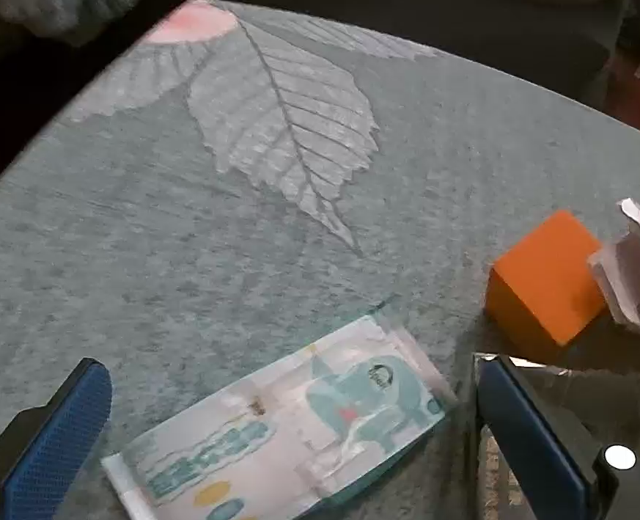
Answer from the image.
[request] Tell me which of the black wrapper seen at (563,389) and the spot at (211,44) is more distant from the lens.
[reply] the spot at (211,44)
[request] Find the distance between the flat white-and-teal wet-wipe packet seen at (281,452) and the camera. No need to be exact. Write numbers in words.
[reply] eleven centimetres
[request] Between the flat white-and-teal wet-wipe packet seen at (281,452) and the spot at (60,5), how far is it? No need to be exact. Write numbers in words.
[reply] forty-six centimetres
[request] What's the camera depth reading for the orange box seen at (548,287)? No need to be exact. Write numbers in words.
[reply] thirteen centimetres
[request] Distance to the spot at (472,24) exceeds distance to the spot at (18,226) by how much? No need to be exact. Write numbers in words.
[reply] thirty centimetres
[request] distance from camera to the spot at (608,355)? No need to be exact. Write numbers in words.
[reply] twelve centimetres
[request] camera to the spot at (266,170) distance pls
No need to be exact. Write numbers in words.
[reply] nineteen centimetres
